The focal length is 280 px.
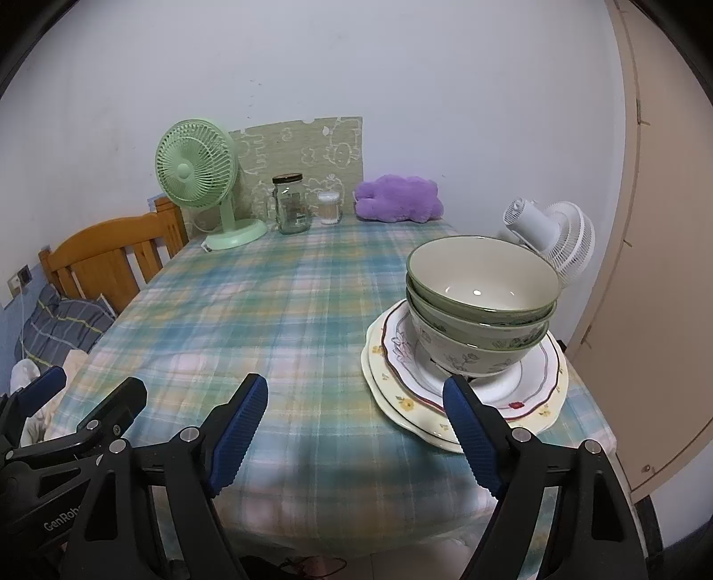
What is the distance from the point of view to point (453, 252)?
9.51 inches

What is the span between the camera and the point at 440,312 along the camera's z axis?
0.566 feet

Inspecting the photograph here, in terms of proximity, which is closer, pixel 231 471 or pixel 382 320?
pixel 231 471

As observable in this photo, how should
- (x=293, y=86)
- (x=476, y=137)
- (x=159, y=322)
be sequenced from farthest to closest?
1. (x=476, y=137)
2. (x=293, y=86)
3. (x=159, y=322)

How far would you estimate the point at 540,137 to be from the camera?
600 mm

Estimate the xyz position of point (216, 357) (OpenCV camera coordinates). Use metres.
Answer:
(-0.170, 0.064, 0.304)

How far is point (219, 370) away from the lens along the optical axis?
28.8 cm

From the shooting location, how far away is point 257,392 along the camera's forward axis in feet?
0.328

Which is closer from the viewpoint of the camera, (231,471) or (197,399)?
(231,471)

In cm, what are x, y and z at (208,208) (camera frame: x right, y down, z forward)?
(-33.3, -22.2, 53.5)

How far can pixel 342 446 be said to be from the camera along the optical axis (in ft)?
0.700

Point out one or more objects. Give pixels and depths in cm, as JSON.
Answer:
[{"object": "purple toy", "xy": [399, 199], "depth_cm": 64.3}, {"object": "green fan", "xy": [196, 179], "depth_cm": 45.8}, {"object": "worktop", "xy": [276, 312], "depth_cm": 37.7}, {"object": "jar", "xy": [292, 208], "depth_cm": 59.9}]

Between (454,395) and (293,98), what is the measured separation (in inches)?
29.80

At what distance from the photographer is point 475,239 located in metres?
0.242

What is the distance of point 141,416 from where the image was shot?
0.224 metres

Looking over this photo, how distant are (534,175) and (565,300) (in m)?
0.620

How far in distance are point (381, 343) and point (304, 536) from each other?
178mm

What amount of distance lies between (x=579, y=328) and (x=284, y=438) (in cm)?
138.7
